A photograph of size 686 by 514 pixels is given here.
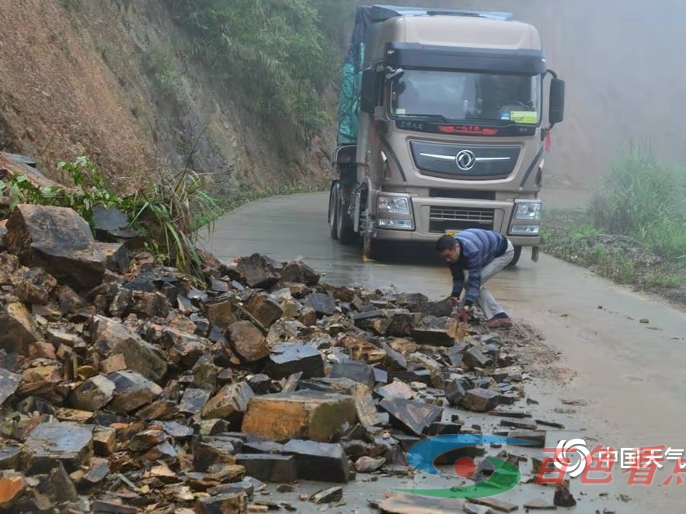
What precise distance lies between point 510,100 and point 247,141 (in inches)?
719

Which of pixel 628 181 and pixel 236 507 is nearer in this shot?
pixel 236 507

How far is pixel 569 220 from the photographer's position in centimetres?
2560

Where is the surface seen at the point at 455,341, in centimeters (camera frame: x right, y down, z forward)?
(106, 79, 913)

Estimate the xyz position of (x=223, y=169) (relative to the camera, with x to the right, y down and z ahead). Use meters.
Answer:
(-3.41, -2.49, 27.62)

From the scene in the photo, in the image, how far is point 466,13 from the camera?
52.6 feet

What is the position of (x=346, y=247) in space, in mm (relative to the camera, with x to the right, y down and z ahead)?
(55, -172, 17235)

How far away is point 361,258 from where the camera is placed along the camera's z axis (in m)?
15.6

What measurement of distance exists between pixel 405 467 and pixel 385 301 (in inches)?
185

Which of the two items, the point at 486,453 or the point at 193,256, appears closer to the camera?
the point at 486,453

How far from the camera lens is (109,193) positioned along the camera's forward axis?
9.76 m

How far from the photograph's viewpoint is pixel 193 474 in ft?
17.5

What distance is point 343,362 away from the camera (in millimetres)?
7610

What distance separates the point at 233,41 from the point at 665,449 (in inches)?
1022

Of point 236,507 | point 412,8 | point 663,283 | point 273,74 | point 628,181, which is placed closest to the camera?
point 236,507

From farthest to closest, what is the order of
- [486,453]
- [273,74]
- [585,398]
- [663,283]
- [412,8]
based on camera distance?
[273,74] > [412,8] > [663,283] > [585,398] > [486,453]

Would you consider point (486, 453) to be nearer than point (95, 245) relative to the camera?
Yes

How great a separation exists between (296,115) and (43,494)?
31.3 m

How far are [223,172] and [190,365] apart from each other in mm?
19716

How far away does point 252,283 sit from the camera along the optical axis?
10080 mm

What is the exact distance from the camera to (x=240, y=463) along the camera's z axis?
18.0 ft

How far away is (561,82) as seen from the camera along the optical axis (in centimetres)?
1493

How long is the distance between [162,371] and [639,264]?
11.4 m
